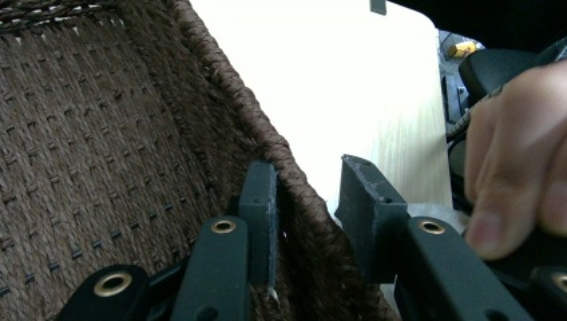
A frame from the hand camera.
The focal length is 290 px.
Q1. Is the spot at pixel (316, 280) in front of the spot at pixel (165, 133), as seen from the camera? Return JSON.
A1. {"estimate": true}

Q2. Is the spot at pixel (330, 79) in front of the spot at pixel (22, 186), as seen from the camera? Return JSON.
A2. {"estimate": false}

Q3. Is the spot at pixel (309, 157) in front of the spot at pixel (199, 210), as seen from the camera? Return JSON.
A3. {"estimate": false}

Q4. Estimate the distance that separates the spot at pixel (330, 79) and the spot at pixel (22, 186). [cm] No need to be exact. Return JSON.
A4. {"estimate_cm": 26}

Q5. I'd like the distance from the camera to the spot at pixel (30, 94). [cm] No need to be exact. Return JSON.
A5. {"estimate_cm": 21}

